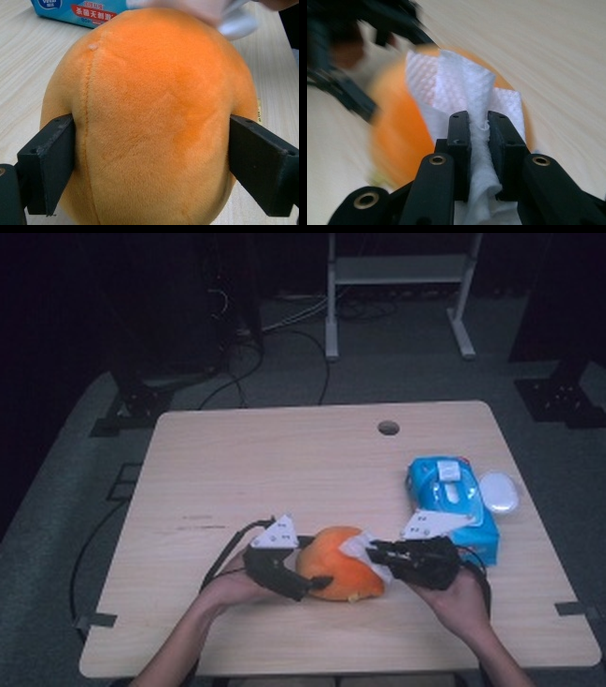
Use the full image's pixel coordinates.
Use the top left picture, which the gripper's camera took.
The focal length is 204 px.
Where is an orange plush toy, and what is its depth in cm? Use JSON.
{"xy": [148, 116], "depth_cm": 7.3}
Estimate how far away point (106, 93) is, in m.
0.073
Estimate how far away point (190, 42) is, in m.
0.083
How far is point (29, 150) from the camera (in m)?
0.062
